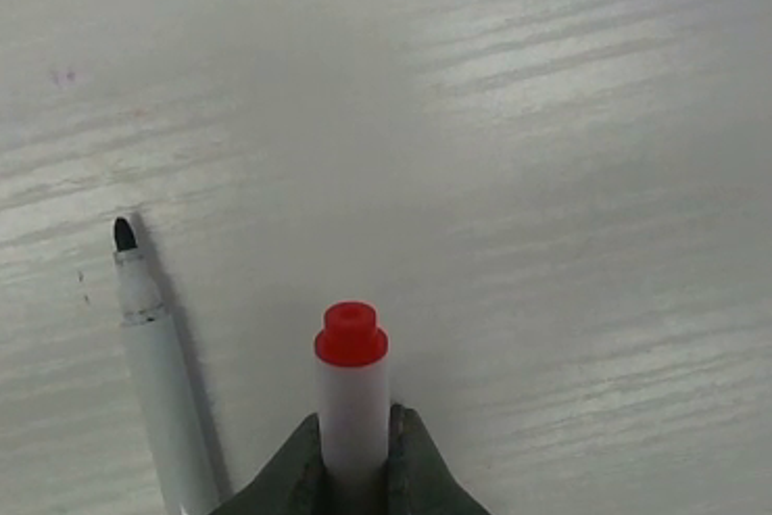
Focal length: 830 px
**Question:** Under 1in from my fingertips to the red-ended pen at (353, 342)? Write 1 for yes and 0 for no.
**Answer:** 0

